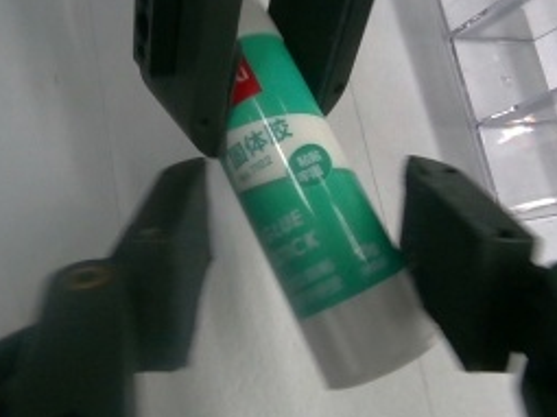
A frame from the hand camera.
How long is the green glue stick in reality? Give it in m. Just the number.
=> 0.064
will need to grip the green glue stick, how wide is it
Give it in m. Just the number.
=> 0.022
